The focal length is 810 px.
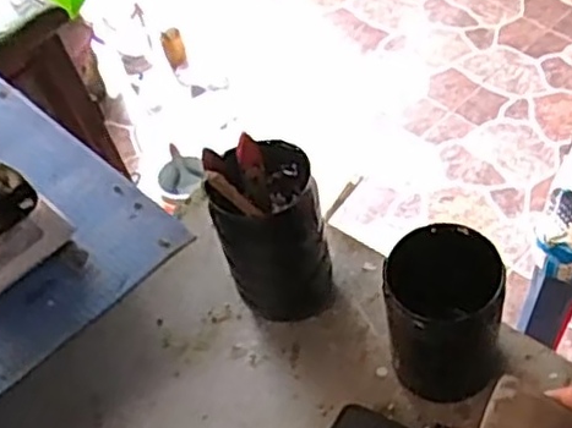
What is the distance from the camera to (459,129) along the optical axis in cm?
194.6

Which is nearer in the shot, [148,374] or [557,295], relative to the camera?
[148,374]

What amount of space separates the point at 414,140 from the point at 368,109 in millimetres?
153

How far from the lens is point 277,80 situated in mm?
2170

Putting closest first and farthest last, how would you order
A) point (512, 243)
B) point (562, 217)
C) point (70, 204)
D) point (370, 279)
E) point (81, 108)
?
point (70, 204) < point (370, 279) < point (81, 108) < point (562, 217) < point (512, 243)

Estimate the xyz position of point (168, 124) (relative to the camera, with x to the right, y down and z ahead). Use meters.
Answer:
(-0.291, -0.226, 2.102)

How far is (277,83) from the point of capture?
2.16 meters

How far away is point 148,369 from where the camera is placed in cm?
70.3

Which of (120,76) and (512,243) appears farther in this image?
(120,76)

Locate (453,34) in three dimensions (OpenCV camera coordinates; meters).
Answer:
(0.447, -0.478, 2.130)

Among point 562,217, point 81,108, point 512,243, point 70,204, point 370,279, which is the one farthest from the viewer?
point 512,243

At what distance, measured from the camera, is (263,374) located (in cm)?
68.7

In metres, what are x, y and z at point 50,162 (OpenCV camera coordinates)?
(-0.185, -0.041, 0.676)

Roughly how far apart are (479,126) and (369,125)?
0.886 feet

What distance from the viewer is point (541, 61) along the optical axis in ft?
6.70

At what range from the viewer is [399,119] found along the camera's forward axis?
1.99m

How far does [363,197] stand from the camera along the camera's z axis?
6.047 ft

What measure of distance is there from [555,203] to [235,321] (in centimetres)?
59.6

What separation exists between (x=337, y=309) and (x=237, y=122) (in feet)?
4.63

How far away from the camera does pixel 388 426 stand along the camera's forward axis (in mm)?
593

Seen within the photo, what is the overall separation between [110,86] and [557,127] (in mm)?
1149

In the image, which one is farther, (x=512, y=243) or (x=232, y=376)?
(x=512, y=243)

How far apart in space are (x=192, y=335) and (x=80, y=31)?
144.2cm
